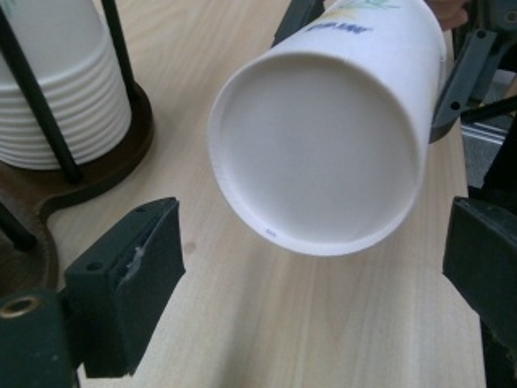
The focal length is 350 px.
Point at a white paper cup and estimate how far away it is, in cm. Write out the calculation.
Location: (320, 113)
Edges: (219, 97), (426, 140)
Span in the image = √((426 − 219)² + (140 − 97)²) = 211 px
Actual span ≈ 4.8 cm
Distance = focal length × actual span / span in the image = 350 × 4.8 / 211 = 8.0 cm
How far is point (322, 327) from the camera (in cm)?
16.3
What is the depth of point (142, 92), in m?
0.22
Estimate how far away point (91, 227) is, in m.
0.17
